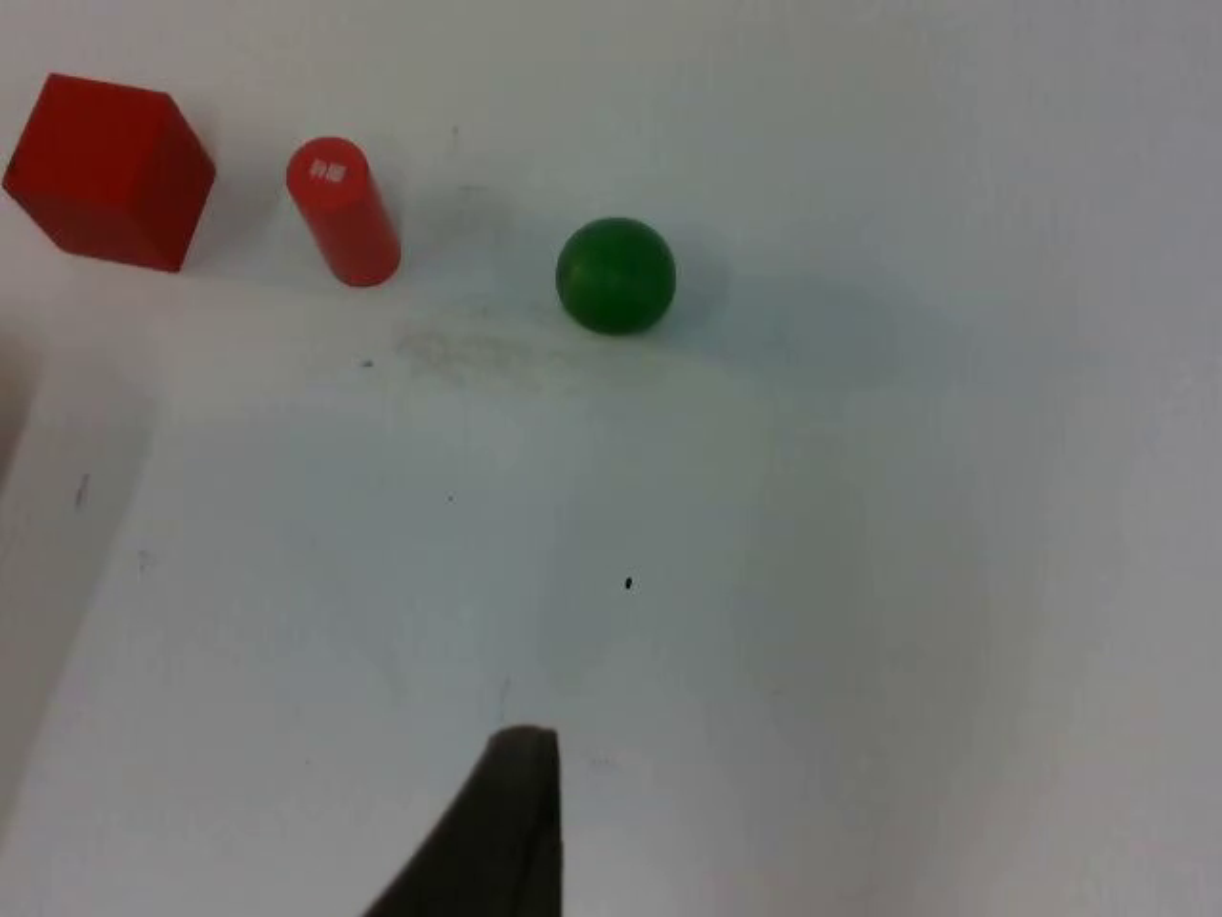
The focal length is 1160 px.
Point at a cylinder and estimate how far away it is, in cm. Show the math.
Location: (346, 213)
Endpoints: (309, 226), (381, 197)
Size in the image = √((381 − 309)² + (226 − 197)²) = 78 px
Actual size ≈ 2.7 cm
Depth = focal length × actual size / size in the image = 1160 × 2.7 / 78 = 40.2 cm
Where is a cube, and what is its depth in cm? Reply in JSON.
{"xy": [107, 170], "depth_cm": 41.6}
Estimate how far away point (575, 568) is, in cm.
41.7
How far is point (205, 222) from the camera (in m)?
0.466
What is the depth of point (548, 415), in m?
0.437
